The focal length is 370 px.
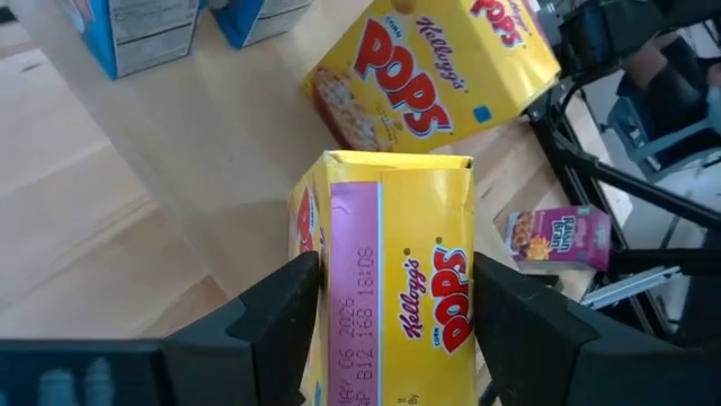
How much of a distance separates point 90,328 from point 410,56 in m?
0.31

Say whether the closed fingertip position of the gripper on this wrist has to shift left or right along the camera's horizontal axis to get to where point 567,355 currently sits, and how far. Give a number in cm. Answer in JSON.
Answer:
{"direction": "right", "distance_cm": 2.5}

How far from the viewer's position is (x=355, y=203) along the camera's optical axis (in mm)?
91

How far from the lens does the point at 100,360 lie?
0.113 feet

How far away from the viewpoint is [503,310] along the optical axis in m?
0.08

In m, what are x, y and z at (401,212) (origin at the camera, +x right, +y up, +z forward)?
(0.010, -0.002, 0.092)

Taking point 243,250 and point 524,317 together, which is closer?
point 524,317

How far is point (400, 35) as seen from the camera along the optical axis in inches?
6.27

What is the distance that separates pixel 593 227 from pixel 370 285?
1.457 ft

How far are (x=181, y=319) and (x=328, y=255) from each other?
10.90 inches

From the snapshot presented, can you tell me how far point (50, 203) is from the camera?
27.7 centimetres

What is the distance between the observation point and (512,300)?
3.07 inches

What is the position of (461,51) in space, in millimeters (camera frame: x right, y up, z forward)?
(39, 61, 144)

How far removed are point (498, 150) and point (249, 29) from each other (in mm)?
448

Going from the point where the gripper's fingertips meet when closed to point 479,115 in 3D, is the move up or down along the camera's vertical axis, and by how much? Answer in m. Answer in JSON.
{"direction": "up", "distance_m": 0.057}

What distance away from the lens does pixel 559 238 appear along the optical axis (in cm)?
46.7

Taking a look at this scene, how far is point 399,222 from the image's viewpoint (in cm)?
9.2

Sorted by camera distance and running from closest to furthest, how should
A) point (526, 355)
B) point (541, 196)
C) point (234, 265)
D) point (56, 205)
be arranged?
point (526, 355)
point (234, 265)
point (56, 205)
point (541, 196)

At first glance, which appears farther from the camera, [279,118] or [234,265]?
[279,118]

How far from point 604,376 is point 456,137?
0.13m

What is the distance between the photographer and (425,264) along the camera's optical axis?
0.301 ft

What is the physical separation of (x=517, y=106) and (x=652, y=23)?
44.2 centimetres

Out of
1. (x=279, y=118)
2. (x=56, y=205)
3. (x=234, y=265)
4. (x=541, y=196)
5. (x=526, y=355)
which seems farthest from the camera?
(x=541, y=196)

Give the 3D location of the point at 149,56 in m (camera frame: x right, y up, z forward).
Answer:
(-0.103, 0.072, 0.175)

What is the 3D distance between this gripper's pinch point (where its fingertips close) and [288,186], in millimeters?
127

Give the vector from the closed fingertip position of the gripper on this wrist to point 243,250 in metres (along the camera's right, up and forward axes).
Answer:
(-0.076, -0.006, 0.093)

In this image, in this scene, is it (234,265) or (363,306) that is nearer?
(363,306)
